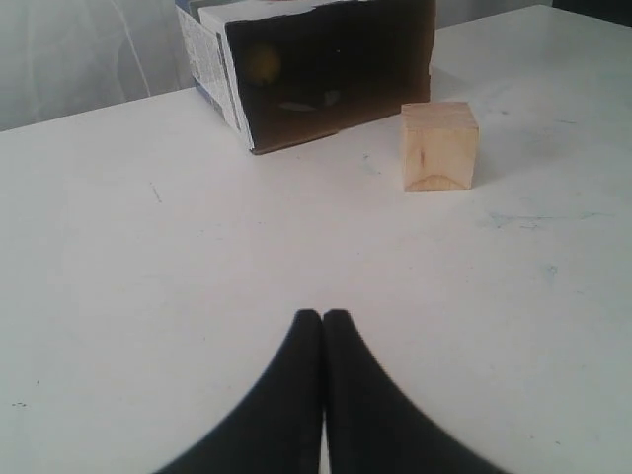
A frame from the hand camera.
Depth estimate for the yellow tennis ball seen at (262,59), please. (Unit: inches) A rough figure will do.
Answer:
Around 19 inches
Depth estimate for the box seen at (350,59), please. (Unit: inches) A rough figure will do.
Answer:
Around 21 inches
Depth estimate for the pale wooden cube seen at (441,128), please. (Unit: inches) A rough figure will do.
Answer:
Around 16 inches
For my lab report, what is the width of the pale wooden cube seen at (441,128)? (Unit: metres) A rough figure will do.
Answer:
Around 0.06 metres
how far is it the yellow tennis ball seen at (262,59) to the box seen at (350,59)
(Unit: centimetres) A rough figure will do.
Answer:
Around 11 centimetres
